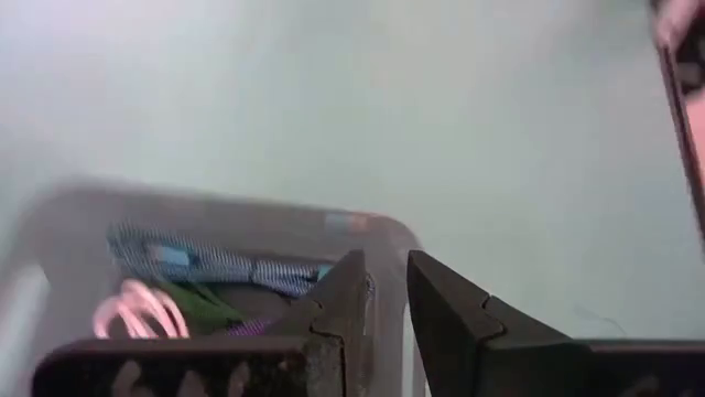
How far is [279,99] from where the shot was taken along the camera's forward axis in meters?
0.300

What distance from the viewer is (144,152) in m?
0.269

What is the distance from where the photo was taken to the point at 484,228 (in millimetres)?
294

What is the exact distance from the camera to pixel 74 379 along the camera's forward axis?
0.035 m

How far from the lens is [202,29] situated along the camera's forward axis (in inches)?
12.31

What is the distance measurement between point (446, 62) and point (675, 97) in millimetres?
255

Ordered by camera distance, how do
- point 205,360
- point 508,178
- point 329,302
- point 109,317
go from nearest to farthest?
point 205,360, point 329,302, point 109,317, point 508,178

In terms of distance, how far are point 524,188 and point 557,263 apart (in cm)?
6.8

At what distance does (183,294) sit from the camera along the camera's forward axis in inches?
8.99

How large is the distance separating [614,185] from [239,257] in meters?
0.333

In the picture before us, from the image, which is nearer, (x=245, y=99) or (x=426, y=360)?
(x=426, y=360)

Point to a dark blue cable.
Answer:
(215, 265)

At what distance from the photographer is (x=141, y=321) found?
214 mm

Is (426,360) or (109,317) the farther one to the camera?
(109,317)

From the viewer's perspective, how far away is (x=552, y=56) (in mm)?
368

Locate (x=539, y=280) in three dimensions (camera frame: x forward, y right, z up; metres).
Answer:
(0.286, 0.148, -0.063)

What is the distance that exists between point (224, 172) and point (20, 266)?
0.141 m

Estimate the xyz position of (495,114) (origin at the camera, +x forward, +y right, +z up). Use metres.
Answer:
(0.333, 0.130, 0.082)
